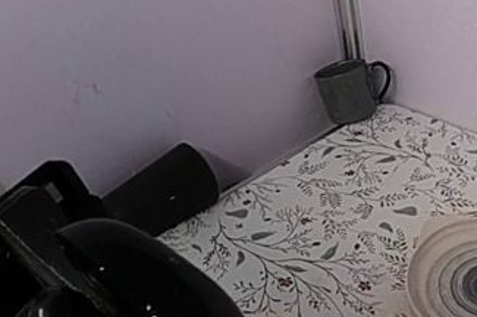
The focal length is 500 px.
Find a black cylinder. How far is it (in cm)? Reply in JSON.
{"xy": [176, 188], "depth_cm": 67.0}
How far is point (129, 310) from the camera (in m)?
0.090
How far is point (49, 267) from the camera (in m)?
0.136
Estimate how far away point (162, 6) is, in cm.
65.9
